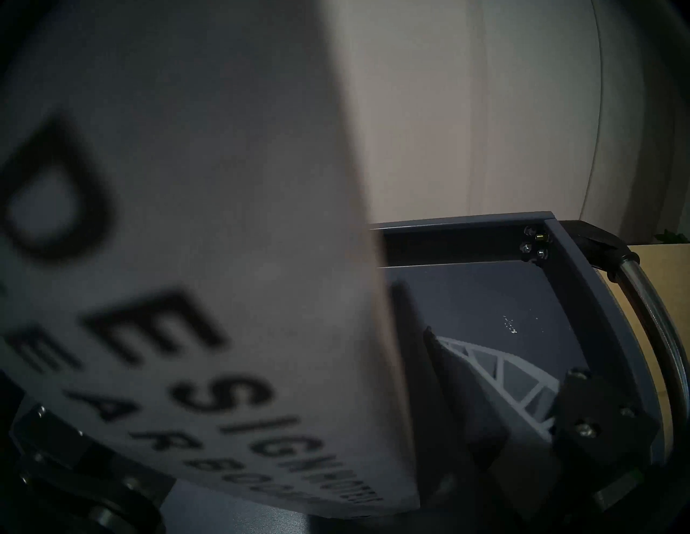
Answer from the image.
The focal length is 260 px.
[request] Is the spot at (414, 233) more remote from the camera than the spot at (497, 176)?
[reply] No
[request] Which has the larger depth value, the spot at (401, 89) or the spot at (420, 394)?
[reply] The spot at (401, 89)
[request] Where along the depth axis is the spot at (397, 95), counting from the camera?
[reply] 1077 mm
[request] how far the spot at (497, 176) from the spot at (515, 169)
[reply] 79 mm
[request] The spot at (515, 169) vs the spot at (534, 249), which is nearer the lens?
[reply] The spot at (534, 249)
